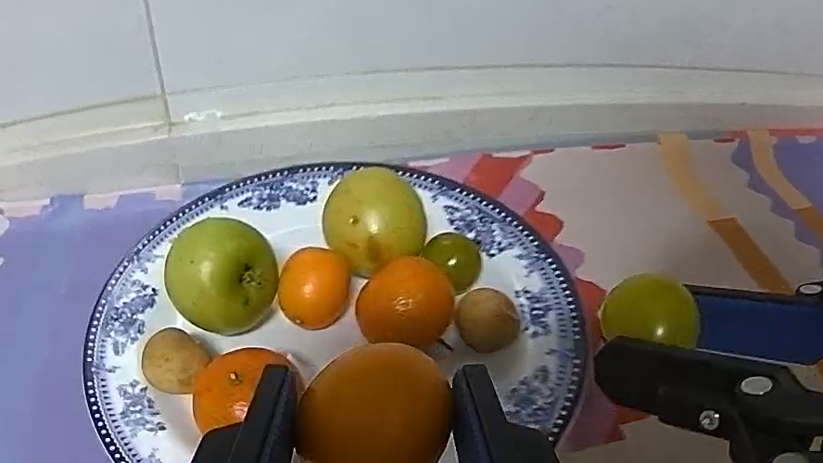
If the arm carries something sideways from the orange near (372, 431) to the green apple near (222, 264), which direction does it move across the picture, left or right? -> left
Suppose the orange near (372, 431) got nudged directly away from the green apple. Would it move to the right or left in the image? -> right
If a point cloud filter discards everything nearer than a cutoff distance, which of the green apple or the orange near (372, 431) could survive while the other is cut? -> the green apple
